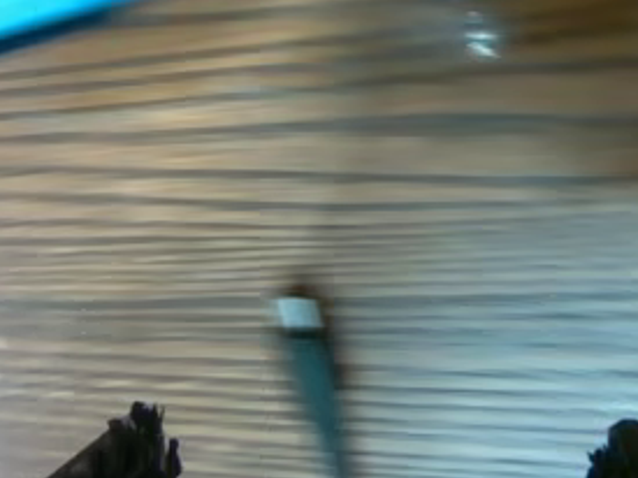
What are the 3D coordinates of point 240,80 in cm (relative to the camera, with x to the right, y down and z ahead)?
(-1.4, -2.9, 13.8)

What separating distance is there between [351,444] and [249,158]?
0.063m

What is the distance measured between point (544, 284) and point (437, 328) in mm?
22

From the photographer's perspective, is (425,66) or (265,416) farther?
(265,416)

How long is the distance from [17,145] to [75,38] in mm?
28

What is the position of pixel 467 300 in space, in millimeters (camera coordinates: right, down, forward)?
(28, 11, 139)

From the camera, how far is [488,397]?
0.475ft

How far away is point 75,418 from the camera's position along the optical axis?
0.182 metres

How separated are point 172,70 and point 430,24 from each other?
0.049 metres

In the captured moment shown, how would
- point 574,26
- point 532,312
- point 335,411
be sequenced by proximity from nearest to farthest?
point 574,26 → point 532,312 → point 335,411

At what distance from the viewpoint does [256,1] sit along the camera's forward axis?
0.430 ft

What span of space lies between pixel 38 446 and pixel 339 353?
0.274 ft

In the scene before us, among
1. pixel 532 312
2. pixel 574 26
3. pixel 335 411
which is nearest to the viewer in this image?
pixel 574 26

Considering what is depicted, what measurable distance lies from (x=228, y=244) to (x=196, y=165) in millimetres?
17

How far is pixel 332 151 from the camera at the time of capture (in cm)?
13.7

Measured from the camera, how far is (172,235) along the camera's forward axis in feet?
0.508

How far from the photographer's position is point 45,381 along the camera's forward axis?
18.1 centimetres

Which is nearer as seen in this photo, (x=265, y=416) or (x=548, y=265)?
(x=548, y=265)

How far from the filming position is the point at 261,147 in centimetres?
14.1

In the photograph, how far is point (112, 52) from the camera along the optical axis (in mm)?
144

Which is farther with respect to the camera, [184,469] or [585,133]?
[184,469]

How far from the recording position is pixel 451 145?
0.129 m

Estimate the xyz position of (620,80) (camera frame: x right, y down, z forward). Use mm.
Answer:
(49, -26, 115)
